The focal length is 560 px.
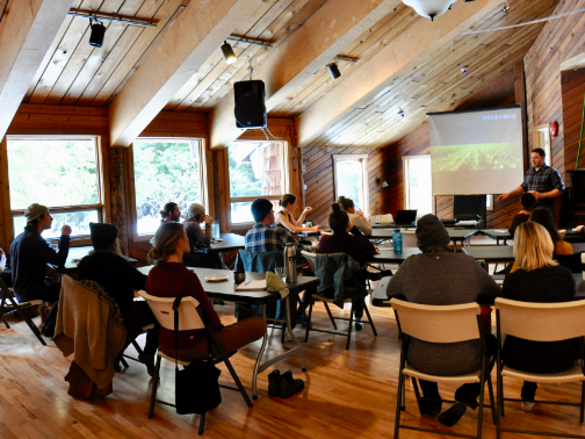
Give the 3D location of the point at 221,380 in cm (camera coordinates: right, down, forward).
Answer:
(-51, 116, 404)

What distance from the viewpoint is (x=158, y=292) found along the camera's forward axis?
3.25 metres

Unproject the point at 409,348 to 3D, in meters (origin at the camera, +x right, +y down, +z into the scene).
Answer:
(0.61, 0.67, 2.87)

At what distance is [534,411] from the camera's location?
316 cm

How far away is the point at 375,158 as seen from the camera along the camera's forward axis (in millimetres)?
11894

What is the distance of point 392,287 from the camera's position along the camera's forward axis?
2952 mm

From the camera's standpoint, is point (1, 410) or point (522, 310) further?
point (1, 410)

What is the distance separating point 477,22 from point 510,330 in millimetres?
6027

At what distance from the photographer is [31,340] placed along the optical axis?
5371mm

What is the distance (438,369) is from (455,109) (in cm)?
916

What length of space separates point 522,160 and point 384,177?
10.4 feet

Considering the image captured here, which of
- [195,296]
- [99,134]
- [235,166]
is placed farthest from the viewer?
[235,166]

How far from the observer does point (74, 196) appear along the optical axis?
735 centimetres

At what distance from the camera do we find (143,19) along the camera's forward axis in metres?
5.89

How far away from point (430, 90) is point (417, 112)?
954mm

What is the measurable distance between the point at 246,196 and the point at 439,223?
6511 millimetres

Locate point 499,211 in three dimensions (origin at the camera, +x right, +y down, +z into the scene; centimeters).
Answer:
(411, -15, 1086)

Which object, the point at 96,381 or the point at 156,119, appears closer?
the point at 96,381

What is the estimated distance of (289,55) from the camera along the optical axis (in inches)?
280

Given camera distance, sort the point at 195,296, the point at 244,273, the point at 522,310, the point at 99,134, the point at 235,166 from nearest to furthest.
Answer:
1. the point at 522,310
2. the point at 195,296
3. the point at 244,273
4. the point at 99,134
5. the point at 235,166

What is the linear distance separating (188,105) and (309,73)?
2059mm

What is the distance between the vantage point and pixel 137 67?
6759mm

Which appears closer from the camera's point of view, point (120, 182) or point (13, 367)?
point (13, 367)
